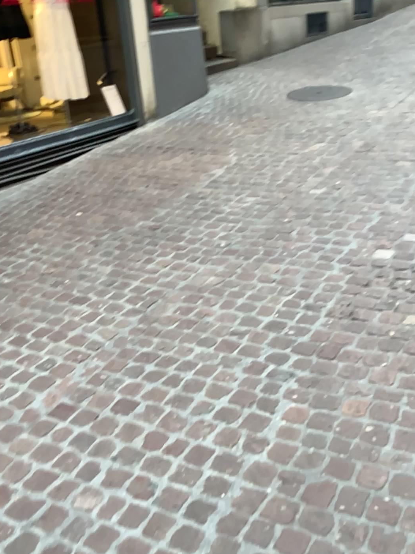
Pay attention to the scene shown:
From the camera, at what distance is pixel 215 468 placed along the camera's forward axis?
2.00m

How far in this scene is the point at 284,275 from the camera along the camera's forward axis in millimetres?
3220

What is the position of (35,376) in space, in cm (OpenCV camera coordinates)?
(-73, 42, 263)

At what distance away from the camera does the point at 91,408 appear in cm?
238

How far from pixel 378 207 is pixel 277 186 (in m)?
0.84

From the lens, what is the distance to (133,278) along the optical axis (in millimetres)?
3410

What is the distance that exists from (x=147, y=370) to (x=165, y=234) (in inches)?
60.0

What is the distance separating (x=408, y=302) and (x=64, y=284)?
71.4 inches

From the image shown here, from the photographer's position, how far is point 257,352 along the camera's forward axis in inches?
102

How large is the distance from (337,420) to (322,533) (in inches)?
19.6

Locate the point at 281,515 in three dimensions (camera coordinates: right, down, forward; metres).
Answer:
(0.21, 0.69, 1.79)

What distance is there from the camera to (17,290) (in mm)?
3435

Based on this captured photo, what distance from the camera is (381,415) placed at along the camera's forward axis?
7.00 ft

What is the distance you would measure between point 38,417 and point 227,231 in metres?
1.88

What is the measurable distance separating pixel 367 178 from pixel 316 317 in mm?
1908

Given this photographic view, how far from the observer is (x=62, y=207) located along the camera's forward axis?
15.2 feet

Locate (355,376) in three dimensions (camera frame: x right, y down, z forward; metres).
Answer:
(0.56, 0.38, 2.36)

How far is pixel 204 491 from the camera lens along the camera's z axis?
6.27ft
